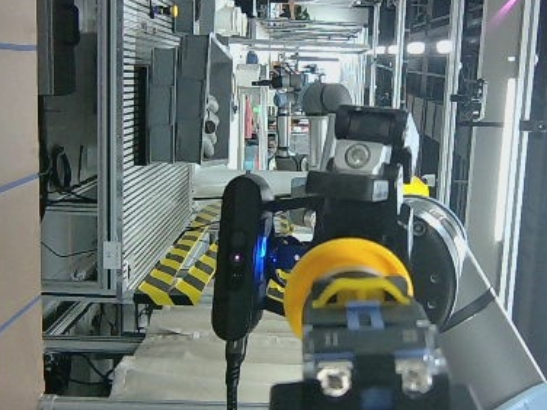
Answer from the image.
Prompt: When you look at this photo, can you tell me which of the two, the surface at [37, 351] or the yellow button @ [349, 253], is positioned farther away from the camera that took it?
Response: surface at [37, 351]

Prompt: What distance separates the surface at [428, 253] from the camera, in m? A rough figure will do. Number only.
Response: 0.3

Prompt: what's the real distance the yellow button @ [349, 253] to the surface at [15, 77]
(Unit: m) A rough figure will do. Number only.
Response: 1.1

Prompt: Where along the depth axis is the surface at [175, 114], counting from the camera, in m? A rough figure will do. Number only.
Response: 2.2

Prompt: Give me the range from the camera to the surface at [58, 13]. (Unit: m) A rough figure will do. Number only.
Response: 2.2

Prompt: the depth at the surface at [15, 77], in m? A rough figure will do. Number only.
Response: 1.2

